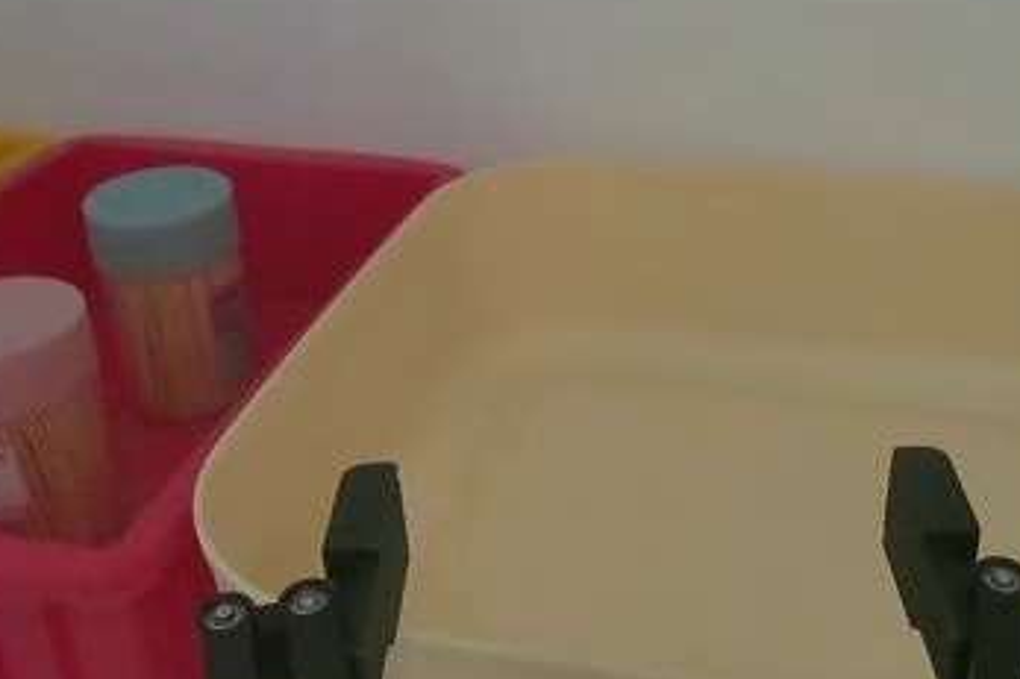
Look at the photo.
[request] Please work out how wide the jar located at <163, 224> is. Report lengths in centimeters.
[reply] 4.5 cm
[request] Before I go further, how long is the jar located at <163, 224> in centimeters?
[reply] 9.0 cm
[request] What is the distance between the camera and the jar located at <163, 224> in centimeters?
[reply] 38.3 cm
